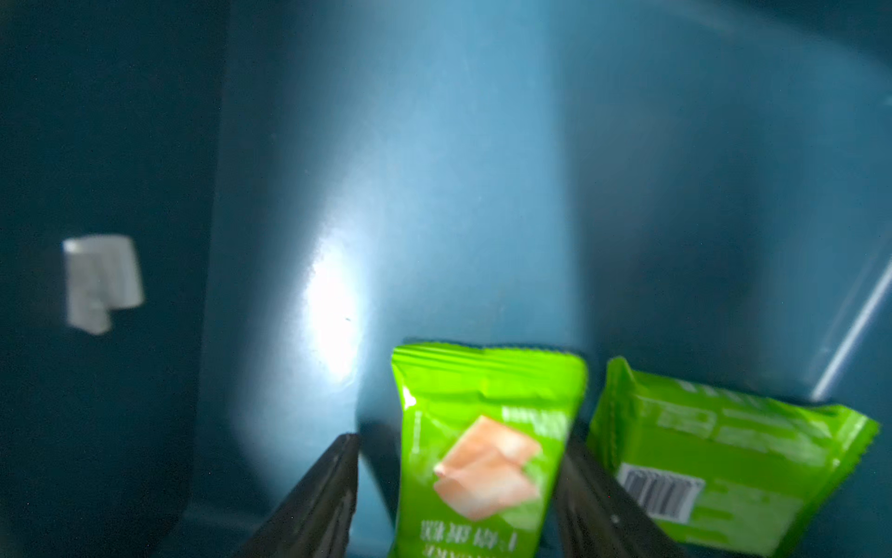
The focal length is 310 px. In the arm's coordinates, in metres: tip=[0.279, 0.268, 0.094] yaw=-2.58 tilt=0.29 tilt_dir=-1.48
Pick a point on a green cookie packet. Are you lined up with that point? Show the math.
Green cookie packet: pixel (482, 449)
Spot straight below the gripper: (450, 455)
Gap right in the picture: about 0.007 m
Gap up in the picture: about 0.010 m
Picture right, in the arm's axes = (cos(yaw), sin(yaw)) = (cos(-2.58), sin(-2.58)) = (-0.846, -0.533)
Picture up, in the arm's axes = (-sin(yaw), cos(yaw)) = (0.533, -0.846)
Move = gap right * picture right + gap up * picture up = 0.007 * (-0.846, -0.533) + 0.010 * (0.533, -0.846) = (-0.001, -0.012) m
Goal = tip + move = (0.279, 0.268) + (-0.001, -0.012) = (0.278, 0.256) m
Length of the move = sqrt((-0.001)^2 + (-0.012)^2) = 0.012 m
Lined up (within 0.02 m)? 0.012 < 0.02, so yes
